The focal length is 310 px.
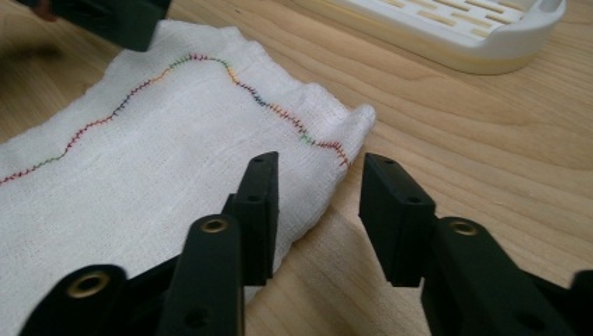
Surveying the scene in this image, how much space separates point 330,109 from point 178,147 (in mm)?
70

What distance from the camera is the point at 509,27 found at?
140 mm

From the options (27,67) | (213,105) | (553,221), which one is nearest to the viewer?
(553,221)

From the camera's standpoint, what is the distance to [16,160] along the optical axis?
138 mm

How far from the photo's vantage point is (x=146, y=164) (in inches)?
5.30

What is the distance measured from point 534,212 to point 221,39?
0.173 metres

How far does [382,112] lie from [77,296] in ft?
0.442

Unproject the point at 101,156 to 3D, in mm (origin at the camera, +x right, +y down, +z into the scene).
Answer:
(-89, -5, 139)

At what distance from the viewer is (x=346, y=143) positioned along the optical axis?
105mm

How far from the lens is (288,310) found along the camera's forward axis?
0.101 meters

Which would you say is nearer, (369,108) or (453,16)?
(369,108)

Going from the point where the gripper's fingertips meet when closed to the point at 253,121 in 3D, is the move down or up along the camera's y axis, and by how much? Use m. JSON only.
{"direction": "up", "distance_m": 0.029}

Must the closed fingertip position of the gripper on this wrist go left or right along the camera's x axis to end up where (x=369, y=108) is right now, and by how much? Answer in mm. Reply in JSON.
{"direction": "right", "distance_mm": 20}

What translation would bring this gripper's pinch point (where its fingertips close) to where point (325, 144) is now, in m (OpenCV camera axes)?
(0.002, -0.015, 0.001)

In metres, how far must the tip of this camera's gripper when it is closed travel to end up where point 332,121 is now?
0.030

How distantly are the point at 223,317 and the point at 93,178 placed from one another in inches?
4.67

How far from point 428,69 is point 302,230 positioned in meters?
0.119

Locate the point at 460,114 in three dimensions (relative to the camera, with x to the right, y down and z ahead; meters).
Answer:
(0.079, -0.026, 0.145)

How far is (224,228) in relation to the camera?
0.065 meters

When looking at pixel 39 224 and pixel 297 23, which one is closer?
pixel 39 224

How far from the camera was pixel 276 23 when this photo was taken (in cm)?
19.9

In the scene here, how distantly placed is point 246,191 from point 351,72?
0.118m

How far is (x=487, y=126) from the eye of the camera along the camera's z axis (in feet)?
0.457

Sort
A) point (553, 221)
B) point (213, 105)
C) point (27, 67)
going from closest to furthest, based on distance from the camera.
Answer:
point (553, 221) < point (213, 105) < point (27, 67)

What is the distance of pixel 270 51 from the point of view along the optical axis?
0.599ft

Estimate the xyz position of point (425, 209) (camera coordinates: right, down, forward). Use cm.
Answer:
(2.9, 0.9, 6.7)

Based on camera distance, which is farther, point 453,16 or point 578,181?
point 453,16
